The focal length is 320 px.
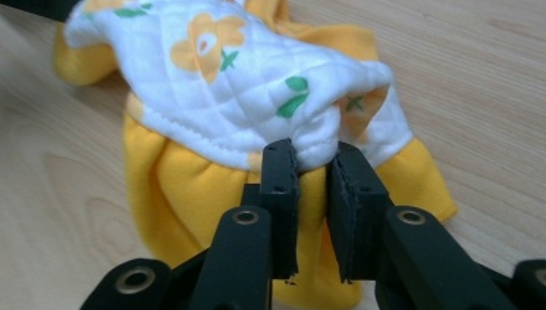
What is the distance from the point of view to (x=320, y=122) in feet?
0.314

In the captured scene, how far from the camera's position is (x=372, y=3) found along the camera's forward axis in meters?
0.213

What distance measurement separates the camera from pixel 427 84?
16.8 centimetres

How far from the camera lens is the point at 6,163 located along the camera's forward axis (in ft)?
0.678

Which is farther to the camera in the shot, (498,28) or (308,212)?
(498,28)

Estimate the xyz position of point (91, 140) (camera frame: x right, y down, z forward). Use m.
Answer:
(-0.113, -0.009, 0.201)

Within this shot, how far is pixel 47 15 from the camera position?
0.193 m

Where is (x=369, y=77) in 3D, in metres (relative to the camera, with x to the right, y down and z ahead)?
(0.032, -0.026, 0.106)

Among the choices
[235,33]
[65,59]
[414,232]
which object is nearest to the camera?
[414,232]

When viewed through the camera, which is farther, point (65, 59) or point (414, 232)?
point (65, 59)

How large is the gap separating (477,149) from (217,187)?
0.120 metres

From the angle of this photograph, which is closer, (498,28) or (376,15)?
(498,28)

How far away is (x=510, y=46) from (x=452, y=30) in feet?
0.103

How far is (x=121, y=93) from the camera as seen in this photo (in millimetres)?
219

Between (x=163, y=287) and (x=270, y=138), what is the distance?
0.059 meters

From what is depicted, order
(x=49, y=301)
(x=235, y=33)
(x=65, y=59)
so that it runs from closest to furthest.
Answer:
(x=235, y=33) → (x=49, y=301) → (x=65, y=59)

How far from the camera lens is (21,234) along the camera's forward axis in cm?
17.5

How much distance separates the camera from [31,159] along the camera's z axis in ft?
0.670

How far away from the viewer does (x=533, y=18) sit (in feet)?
0.578

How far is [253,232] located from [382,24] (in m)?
0.184

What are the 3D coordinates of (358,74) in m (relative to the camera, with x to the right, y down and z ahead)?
(0.027, -0.026, 0.100)

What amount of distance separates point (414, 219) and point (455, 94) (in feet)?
0.395

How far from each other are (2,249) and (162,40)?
0.144 metres
